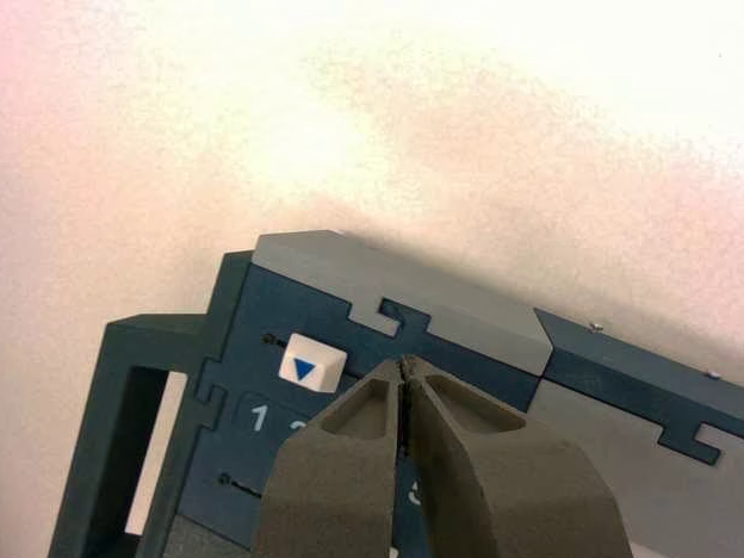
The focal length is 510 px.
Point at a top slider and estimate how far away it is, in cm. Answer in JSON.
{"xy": [314, 364], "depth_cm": 15.8}
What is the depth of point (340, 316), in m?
0.165
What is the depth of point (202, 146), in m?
0.264
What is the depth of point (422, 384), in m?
0.113
